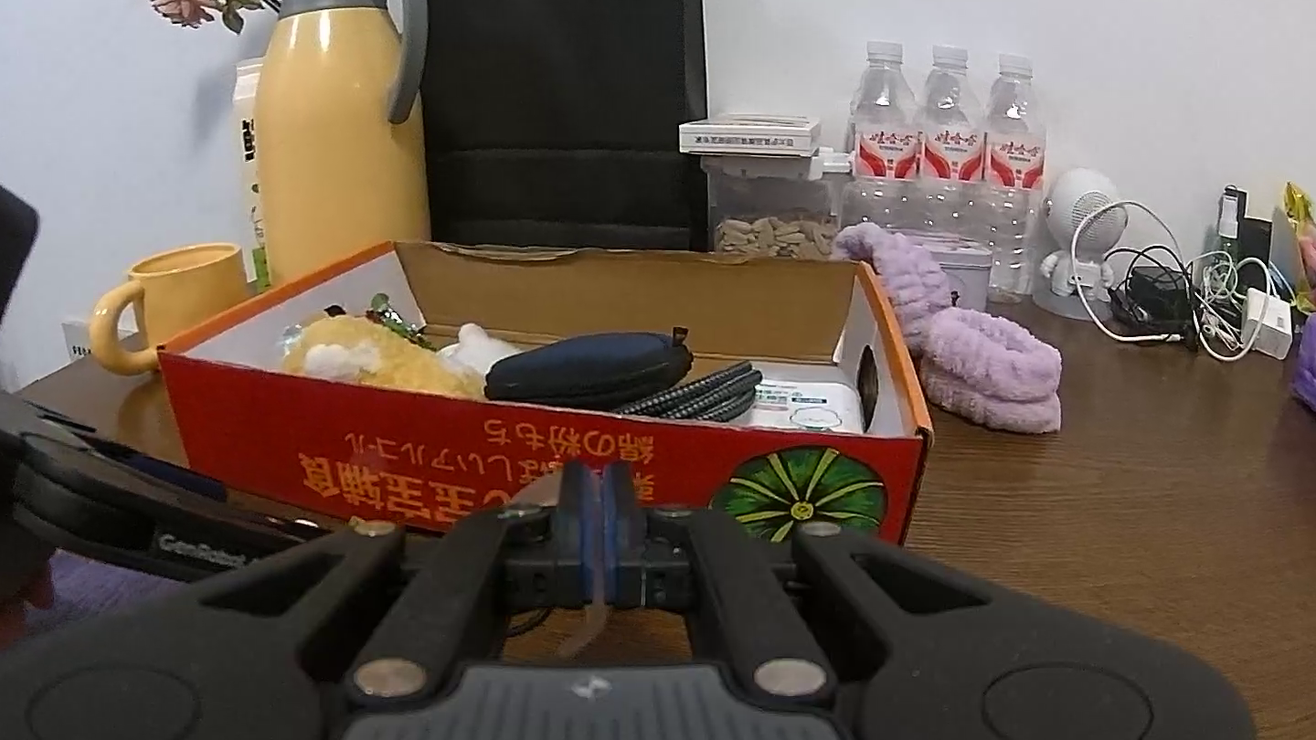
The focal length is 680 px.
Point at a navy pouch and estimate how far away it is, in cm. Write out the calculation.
Position in the image: (589, 369)
Opposite edges: (486, 379), (691, 365)
Size in the image = √((691 - 486)² + (379 - 365)²) = 205 px
Actual size ≈ 8.0 cm
Depth = focal length × actual size / size in the image = 680 × 8.0 / 205 = 26.5 cm
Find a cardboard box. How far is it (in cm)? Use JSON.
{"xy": [330, 448], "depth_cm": 25.4}
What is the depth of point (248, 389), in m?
0.256
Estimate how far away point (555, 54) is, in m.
0.536
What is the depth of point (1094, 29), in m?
0.470
